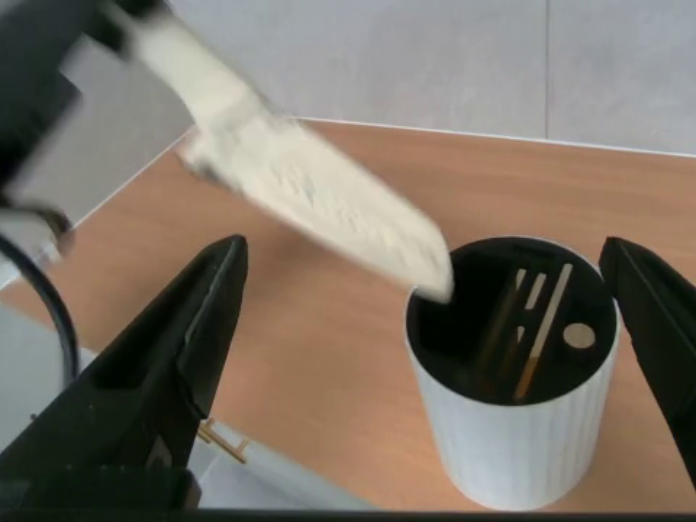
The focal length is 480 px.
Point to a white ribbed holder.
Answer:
(511, 437)

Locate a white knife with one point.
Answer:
(322, 196)

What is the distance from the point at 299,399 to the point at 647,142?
0.604 m

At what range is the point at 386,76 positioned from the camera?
2.684 feet

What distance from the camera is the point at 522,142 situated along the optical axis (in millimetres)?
773

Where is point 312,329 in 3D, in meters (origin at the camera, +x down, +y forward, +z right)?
(0.094, 0.651, -0.046)

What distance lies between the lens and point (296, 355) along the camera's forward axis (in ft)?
2.062

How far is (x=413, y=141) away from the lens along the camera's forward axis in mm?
885

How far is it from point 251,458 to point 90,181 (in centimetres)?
68.4

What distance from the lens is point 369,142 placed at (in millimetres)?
936

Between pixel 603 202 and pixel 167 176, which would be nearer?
pixel 603 202

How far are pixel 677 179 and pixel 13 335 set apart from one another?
44.36 inches

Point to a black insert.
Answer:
[540,326]

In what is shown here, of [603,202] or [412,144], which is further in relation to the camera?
[412,144]

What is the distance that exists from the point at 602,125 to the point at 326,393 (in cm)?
55.1

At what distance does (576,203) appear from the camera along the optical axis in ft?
2.210

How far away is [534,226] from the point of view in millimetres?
661

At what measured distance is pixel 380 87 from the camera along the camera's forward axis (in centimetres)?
84.5

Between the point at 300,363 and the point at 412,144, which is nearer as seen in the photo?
the point at 300,363

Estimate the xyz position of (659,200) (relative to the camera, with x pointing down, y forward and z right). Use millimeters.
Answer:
(-83, 608, 427)
